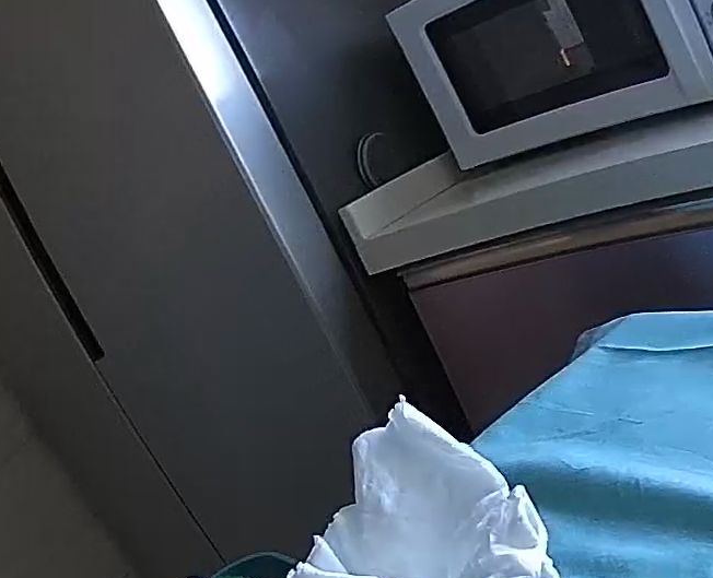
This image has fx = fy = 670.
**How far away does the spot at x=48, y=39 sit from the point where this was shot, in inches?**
Approximately 31.0 inches.

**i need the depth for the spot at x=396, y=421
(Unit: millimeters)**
Depth: 173 millimeters.

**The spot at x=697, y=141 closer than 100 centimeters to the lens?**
yes

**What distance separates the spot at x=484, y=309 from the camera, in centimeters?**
Looks like 72.2 centimeters.

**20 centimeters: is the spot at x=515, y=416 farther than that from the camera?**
yes

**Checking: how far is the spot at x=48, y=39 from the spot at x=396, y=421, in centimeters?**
Roughly 83.4 centimeters in a straight line.

